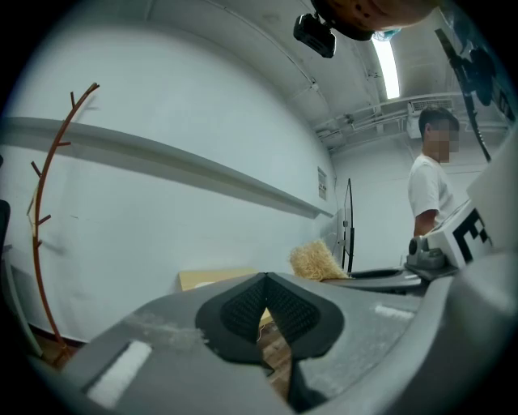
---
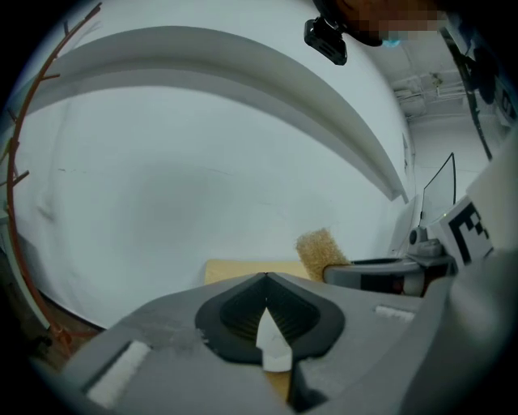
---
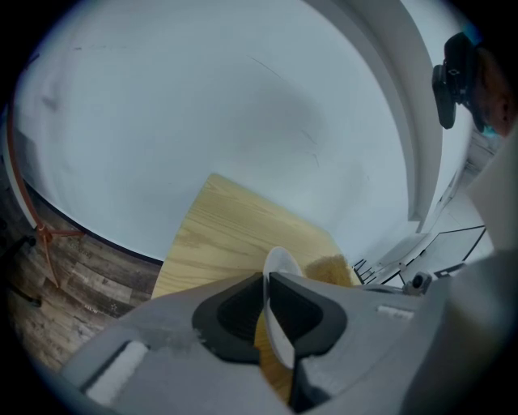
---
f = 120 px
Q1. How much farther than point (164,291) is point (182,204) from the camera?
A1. 0.273 m

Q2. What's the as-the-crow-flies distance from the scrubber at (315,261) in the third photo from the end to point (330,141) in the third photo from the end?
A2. 2.954 m

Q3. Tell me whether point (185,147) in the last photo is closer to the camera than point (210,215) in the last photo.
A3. no

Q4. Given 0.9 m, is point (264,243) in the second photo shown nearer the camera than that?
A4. yes

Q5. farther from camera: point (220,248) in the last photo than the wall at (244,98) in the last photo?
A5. no

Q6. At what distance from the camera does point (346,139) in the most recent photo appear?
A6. 0.322 m

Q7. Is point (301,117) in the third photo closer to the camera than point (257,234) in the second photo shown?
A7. yes

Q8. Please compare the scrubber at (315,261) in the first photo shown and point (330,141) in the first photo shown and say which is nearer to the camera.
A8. the scrubber at (315,261) in the first photo shown

